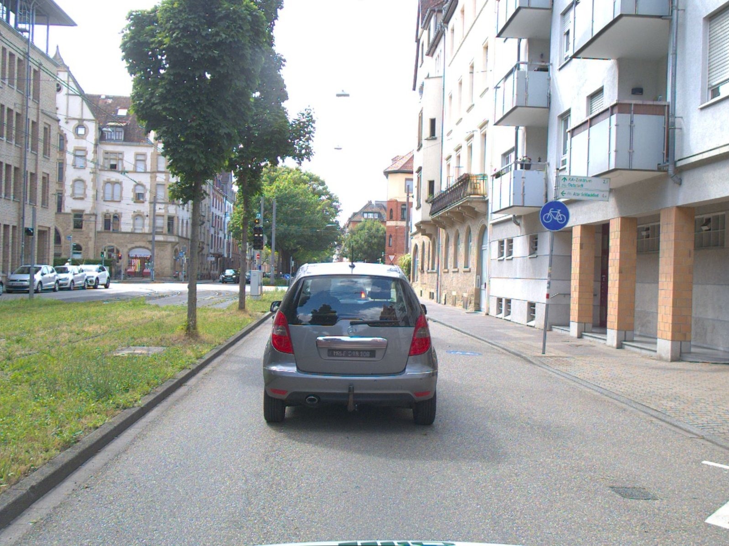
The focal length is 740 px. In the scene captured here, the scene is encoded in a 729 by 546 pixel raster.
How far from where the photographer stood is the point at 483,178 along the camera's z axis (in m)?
30.4

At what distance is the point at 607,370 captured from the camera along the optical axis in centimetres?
1275

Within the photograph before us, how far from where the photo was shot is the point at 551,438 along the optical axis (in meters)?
7.24

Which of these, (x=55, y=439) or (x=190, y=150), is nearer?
(x=55, y=439)

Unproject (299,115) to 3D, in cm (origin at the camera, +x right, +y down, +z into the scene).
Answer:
(-206, -473, 2320)

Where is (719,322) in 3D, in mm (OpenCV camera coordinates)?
(7135, 946, 14862)

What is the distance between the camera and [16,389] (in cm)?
854

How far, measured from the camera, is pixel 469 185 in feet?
99.8

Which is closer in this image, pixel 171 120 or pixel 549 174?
pixel 171 120

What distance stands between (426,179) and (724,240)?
29.5 metres

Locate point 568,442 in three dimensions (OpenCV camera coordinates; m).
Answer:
(1.94, 1.54, 7.03)

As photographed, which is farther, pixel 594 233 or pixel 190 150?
pixel 594 233

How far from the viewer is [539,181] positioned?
21928 mm

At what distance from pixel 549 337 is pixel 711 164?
7.08m

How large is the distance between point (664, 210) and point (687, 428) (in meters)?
7.21

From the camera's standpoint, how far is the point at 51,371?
32.0 feet

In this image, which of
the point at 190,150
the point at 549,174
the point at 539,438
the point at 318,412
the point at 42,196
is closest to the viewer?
the point at 539,438

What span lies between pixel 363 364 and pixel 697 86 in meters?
9.59

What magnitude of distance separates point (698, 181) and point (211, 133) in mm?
8927

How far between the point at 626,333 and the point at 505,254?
10.6 m

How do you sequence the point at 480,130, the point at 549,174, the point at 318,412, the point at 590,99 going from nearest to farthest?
1. the point at 318,412
2. the point at 590,99
3. the point at 549,174
4. the point at 480,130

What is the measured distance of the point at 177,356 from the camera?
11654 mm

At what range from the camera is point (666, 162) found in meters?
14.1
